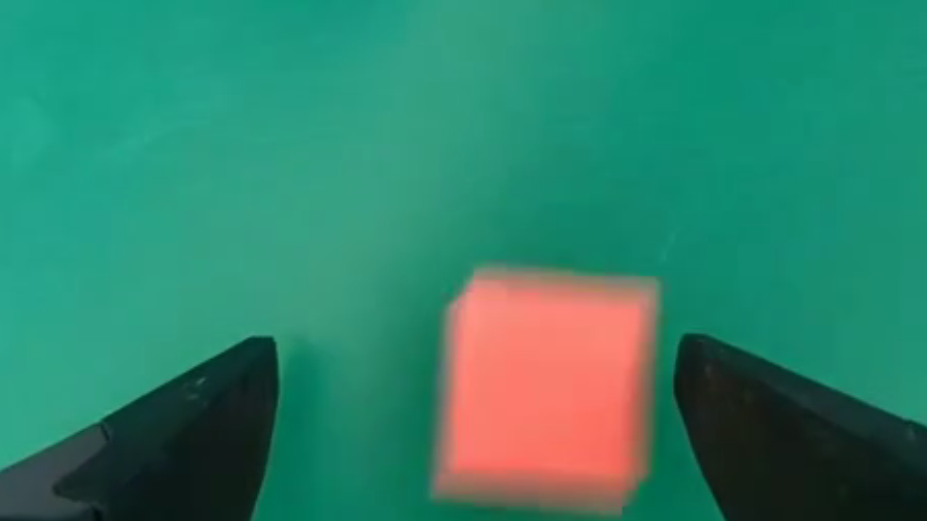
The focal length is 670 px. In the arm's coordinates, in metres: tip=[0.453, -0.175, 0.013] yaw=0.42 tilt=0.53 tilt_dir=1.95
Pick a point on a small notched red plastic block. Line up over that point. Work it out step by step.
Small notched red plastic block: pixel (553, 332)
Where the gripper would land: (474, 374)
Offset right in the image ≈ 0.011 m
Offset up in the image ≈ 0.006 m
Image right, in the arm's axes = (cos(yaw), sin(yaw)) = (cos(0.42), sin(0.42)) = (0.913, 0.408)
Image up, in the arm's axes = (-sin(yaw), cos(yaw)) = (-0.408, 0.913)
Move = offset right × image right + offset up × image up = 0.011 × (0.913, 0.408) + 0.006 × (-0.408, 0.913) = (0.008, 0.010) m
Goal = tip + move = (0.453, -0.175) + (0.008, 0.010) = (0.461, -0.165) m
Distance to move = √(0.008² + 0.010²) = 0.013 m
Lined up before moving (within 0.02 m)? 0.013 < 0.02, so yes
